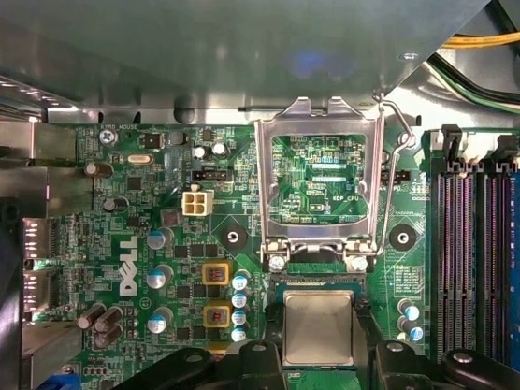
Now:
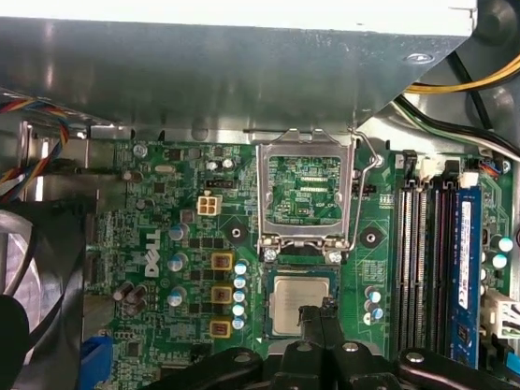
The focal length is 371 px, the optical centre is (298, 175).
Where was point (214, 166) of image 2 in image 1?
[202, 152]
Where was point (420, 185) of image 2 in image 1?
[466, 169]
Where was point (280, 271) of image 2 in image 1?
[290, 284]
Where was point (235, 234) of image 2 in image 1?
[231, 238]
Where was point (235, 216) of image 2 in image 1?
[231, 216]
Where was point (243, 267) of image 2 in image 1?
[243, 281]
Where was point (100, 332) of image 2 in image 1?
[64, 368]
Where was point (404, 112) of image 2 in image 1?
[442, 77]
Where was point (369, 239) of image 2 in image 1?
[401, 240]
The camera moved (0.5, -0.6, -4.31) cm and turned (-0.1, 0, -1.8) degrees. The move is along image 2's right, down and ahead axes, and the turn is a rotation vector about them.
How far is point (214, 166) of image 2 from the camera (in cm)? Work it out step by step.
In image 1: (202, 152)
Lens distortion: small
Without the rotation = (202, 152) rotated by (0.1, 0, 1.8) degrees = (203, 148)
Parallax in y = 148 - 166 = -18 px
Pixels from centre = 148 - 175 = -27 px
Depth = (focal length * move down - pixels from centre * move ahead) / parallax = (371 * (-0.6) - (-27) * (-4.31)) / (-18) = (-222.6 - 116.37) / (-18) = -338.97 / (-18) = 18.8 cm
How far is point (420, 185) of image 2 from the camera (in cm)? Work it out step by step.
In image 1: (466, 169)
Lens distortion: small
Without the rotation = (466, 169) rotated by (0.1, 0, 1.8) degrees = (466, 174)
Parallax in x = 466 - 420 = 46 px
Pixels from centre = 466 - 298 = 168 px
Depth = (focal length * move right - pixels from centre * move ahead) / parallax = (371 * 0.5 - 168 * (-4.31)) / 46 = (185.5 - (-724.08)) / 46 = 909.58 / 46 = 19.8 cm
